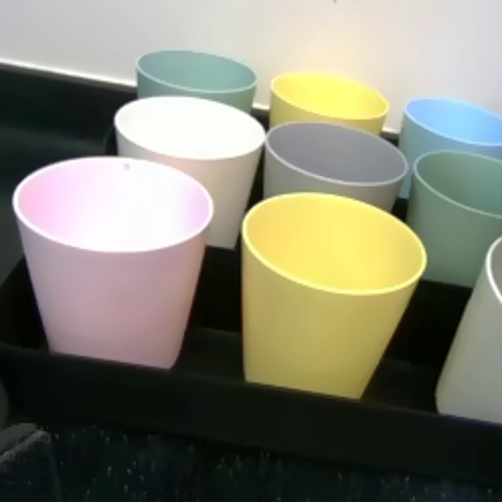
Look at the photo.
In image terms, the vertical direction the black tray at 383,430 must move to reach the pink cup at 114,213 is up.
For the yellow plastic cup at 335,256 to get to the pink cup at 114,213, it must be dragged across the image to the left.
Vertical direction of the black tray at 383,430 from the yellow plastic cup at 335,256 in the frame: down
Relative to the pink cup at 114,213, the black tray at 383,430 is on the right in the image.
